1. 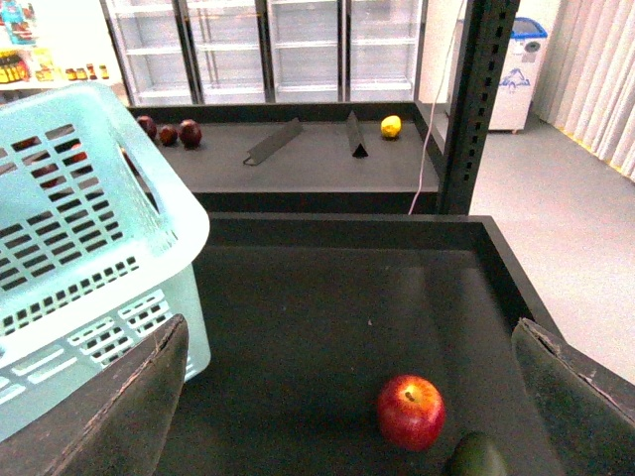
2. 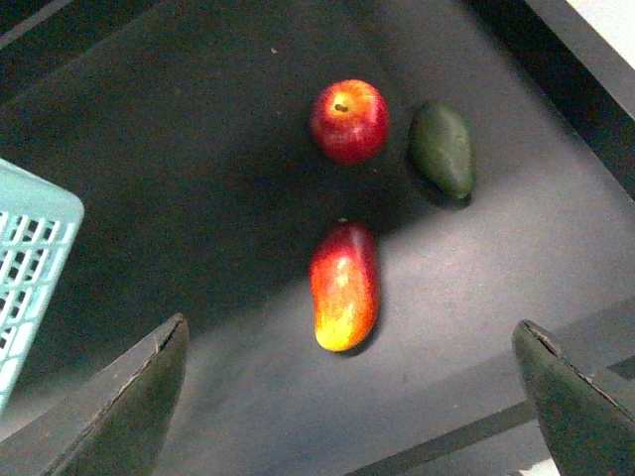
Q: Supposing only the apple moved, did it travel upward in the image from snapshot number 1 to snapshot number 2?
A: yes
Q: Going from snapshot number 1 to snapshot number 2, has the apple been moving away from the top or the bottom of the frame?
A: the bottom
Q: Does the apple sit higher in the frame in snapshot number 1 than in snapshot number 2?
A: no
